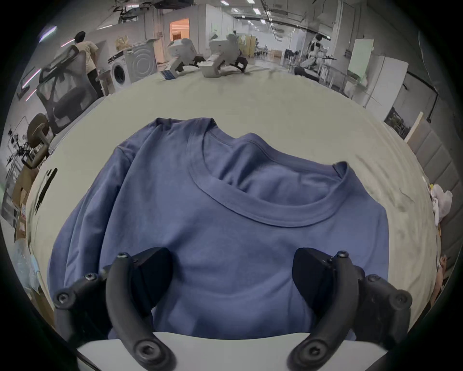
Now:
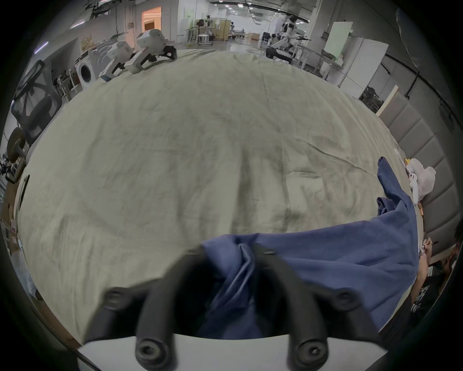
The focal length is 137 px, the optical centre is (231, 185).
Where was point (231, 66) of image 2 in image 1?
[314, 95]
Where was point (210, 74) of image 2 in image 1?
[311, 102]
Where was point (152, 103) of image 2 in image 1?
[294, 124]
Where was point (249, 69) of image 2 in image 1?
[330, 102]
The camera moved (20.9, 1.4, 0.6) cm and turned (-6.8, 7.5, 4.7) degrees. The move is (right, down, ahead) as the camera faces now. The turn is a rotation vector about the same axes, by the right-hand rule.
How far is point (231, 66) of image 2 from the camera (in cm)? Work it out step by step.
In image 1: (314, 95)
Lens distortion: too large to triangulate
Depth ≈ 32.9 cm
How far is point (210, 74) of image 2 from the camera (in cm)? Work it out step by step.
In image 1: (311, 102)
Lens distortion: too large to triangulate
Depth ≈ 27.1 cm
